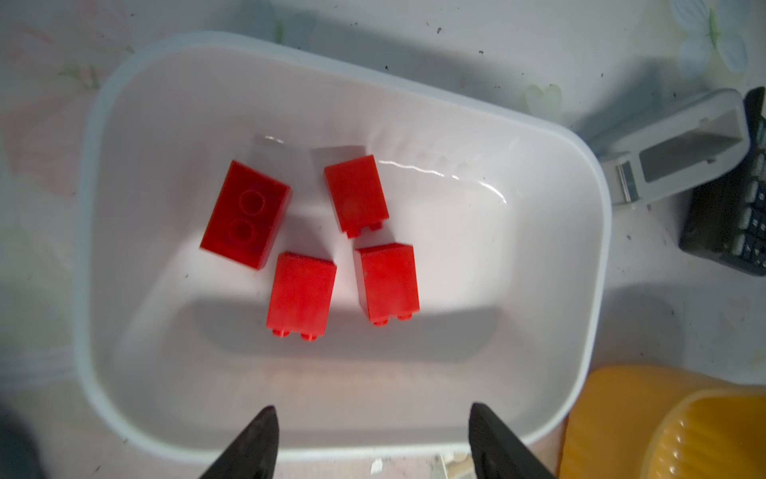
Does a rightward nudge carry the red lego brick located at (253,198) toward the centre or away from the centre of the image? Toward the centre
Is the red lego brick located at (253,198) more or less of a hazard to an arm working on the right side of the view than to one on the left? Less
